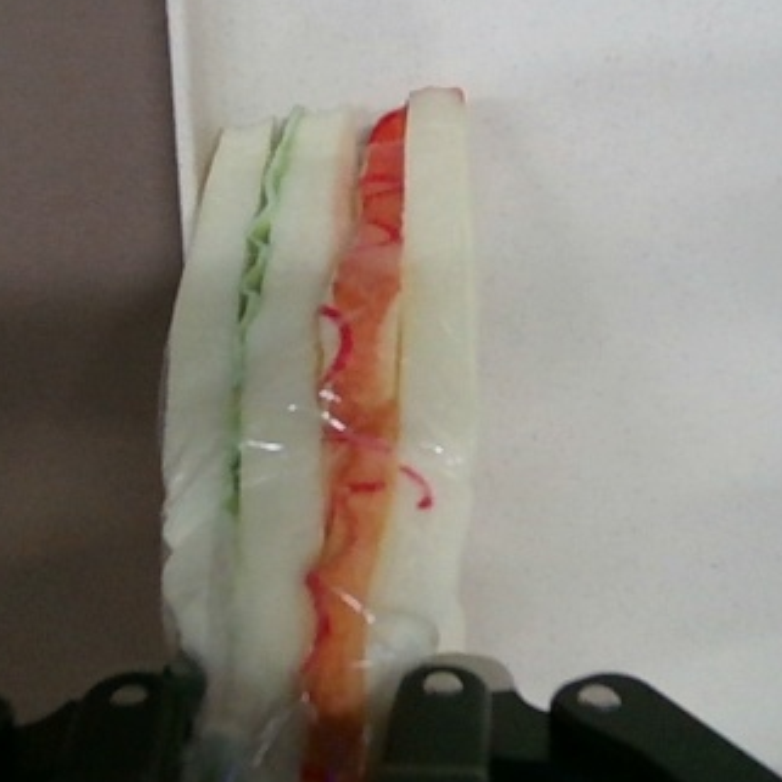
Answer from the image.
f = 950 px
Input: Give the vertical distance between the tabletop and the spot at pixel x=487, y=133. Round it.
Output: 0.00m
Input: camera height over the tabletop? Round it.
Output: 0.21m
